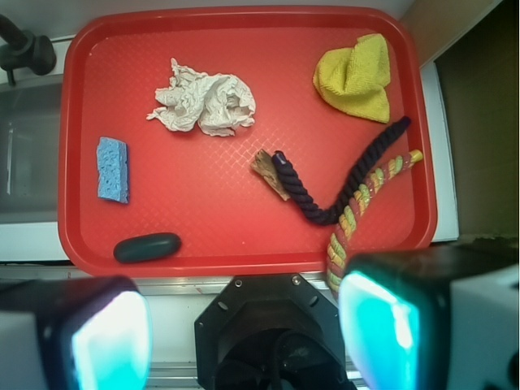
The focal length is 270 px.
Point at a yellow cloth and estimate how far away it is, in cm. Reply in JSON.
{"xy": [355, 77], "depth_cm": 27.7}
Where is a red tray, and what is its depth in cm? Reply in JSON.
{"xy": [203, 204], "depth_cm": 30.0}
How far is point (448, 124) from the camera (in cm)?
31.3
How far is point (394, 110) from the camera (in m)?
0.31
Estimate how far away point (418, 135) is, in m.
0.29
